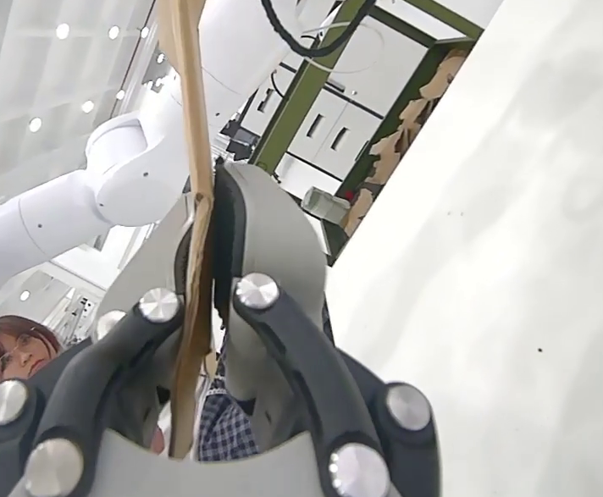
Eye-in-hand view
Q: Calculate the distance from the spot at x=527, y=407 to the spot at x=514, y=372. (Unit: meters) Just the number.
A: 0.028
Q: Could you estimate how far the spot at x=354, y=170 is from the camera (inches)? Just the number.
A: 47.7
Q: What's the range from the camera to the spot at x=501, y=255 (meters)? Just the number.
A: 0.381
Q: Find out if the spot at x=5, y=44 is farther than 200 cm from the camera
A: yes
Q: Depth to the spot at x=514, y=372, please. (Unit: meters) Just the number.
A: 0.326
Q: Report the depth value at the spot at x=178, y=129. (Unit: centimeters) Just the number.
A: 37.0
